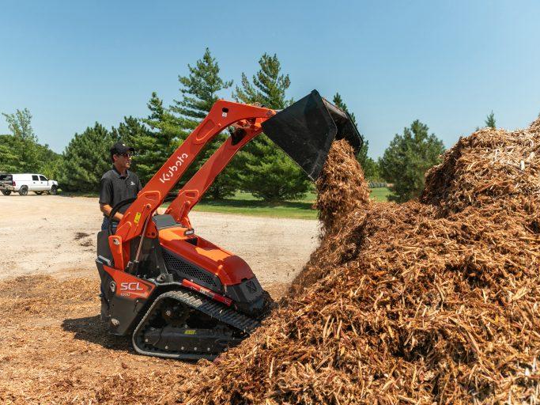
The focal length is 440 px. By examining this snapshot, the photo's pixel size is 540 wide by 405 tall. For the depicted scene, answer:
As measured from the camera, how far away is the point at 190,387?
340cm

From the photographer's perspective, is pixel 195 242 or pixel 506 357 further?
pixel 195 242

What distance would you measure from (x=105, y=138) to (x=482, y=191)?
43463 millimetres

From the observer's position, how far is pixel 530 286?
304 centimetres

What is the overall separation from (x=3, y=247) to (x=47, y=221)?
678 cm

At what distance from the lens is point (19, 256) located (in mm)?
10309

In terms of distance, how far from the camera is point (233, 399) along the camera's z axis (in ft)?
10.1

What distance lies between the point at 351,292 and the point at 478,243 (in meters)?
1.06

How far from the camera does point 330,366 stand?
113 inches

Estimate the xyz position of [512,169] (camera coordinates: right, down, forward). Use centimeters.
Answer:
(215, -29, 393)

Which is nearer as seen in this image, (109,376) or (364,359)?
(364,359)

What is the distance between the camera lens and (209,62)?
3296 centimetres

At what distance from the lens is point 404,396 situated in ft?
8.85

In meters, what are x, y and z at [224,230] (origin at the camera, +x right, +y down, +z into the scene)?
(-1.53, 0.95, 14.98)

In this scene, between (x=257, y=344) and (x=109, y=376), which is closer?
(x=257, y=344)

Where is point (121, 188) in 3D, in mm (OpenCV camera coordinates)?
(-1866, -174, 5525)

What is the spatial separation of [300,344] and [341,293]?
1.58 feet

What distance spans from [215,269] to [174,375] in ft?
3.69

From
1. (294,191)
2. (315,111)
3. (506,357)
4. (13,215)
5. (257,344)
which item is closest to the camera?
(506,357)

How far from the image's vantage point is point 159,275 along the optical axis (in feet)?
15.9

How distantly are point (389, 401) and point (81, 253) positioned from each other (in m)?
9.77

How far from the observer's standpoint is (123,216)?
494cm

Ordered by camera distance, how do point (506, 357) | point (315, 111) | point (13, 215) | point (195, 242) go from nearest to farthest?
1. point (506, 357)
2. point (315, 111)
3. point (195, 242)
4. point (13, 215)
